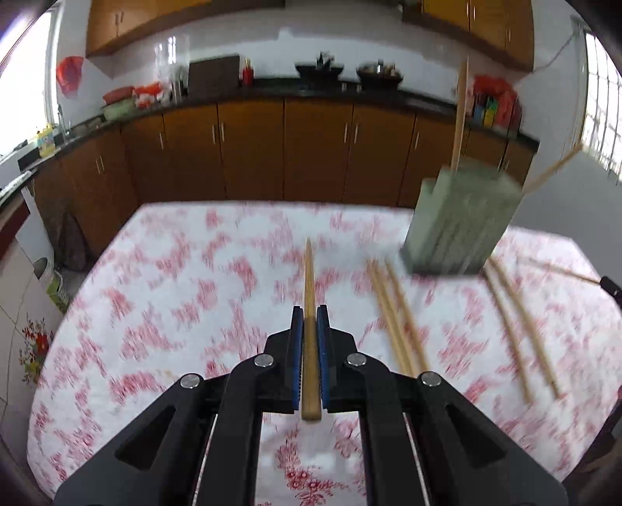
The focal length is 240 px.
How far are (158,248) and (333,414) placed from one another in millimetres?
305

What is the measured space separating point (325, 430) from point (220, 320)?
14.5 cm

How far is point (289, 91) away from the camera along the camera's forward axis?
3.645 ft

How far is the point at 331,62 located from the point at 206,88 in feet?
3.209

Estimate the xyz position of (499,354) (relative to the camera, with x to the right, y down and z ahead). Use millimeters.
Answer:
(219, 117, 195)

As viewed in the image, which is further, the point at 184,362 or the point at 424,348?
the point at 424,348

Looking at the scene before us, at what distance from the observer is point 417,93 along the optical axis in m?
1.460

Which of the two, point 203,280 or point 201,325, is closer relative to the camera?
point 201,325

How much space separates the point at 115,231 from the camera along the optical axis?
1.217 meters

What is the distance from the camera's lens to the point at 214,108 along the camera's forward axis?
1092 mm

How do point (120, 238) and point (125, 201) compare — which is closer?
point (120, 238)

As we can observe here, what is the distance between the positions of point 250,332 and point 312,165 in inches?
50.69

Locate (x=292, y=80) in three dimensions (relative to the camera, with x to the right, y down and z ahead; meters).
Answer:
(-0.132, -1.256, 1.422)

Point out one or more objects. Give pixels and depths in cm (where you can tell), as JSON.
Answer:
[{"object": "green holder", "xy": [460, 225], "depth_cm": 23.3}, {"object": "cabinets", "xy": [253, 152], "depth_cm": 128.9}, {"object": "floral tablecloth", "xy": [163, 295], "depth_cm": 23.7}, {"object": "chopstick", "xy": [310, 280]}]

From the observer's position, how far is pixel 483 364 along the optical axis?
188 mm

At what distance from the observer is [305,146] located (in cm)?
127.9

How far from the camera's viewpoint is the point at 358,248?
0.320 metres

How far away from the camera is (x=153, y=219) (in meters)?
0.352
